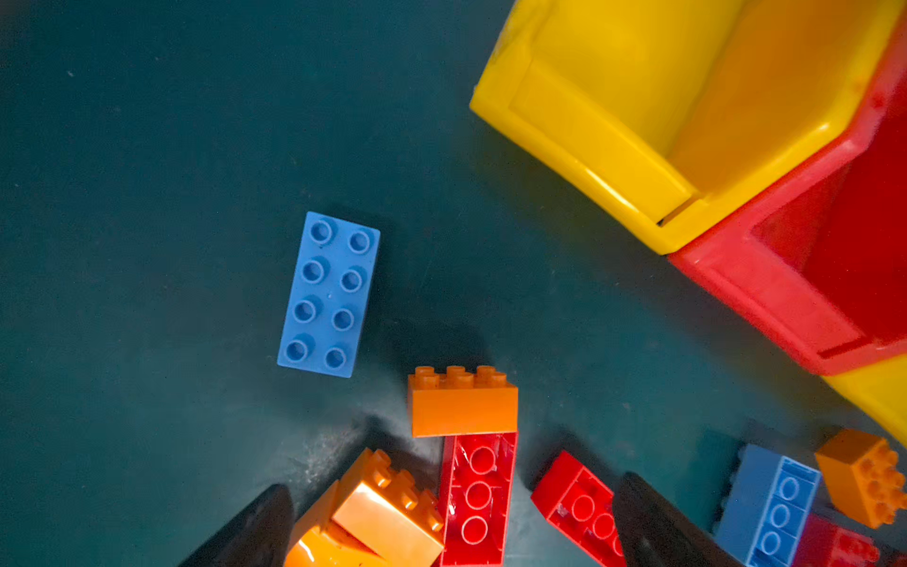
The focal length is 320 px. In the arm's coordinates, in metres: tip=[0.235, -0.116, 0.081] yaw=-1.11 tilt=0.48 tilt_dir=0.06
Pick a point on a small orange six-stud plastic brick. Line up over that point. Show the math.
Small orange six-stud plastic brick: pixel (461, 402)
Spot straight below the gripper: (423, 426)
Offset right in the picture ≈ 0.017 m
Offset up in the picture ≈ 0.009 m
Picture right, in the arm's axes = (cos(yaw), sin(yaw)) = (cos(-1.11), sin(-1.11)) = (0.445, -0.896)
Picture up, in the arm's axes = (-sin(yaw), cos(yaw)) = (0.896, 0.445)
Move = offset right × picture right + offset up × picture up = 0.017 × (0.445, -0.896) + 0.009 × (0.896, 0.445) = (0.016, -0.011) m
Target = tip + move = (0.235, -0.116) + (0.016, -0.011) = (0.251, -0.127) m
Distance to move = √(0.016² + (-0.011)²) = 0.019 m
Lined up to begin with (within 0.02 m)? 0.019 < 0.02, so yes
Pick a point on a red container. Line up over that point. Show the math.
Red container: pixel (804, 261)
Spot straight below the gripper: (423, 426)
Offset right in the picture ≈ 0.250 m
Offset up in the picture ≈ 0.076 m
Picture right, in the arm's axes = (cos(yaw), sin(yaw)) = (cos(-1.11), sin(-1.11)) = (0.445, -0.896)
Picture up, in the arm's axes = (-sin(yaw), cos(yaw)) = (0.896, 0.445)
Move = offset right × picture right + offset up × picture up = 0.250 × (0.445, -0.896) + 0.076 × (0.896, 0.445) = (0.179, -0.190) m
Target = tip + move = (0.235, -0.116) + (0.179, -0.190) = (0.414, -0.306) m
Distance to move = √(0.179² + (-0.190)²) = 0.261 m
Lined up to begin with (within 0.02 m)? 0.261 ≥ 0.02, so no
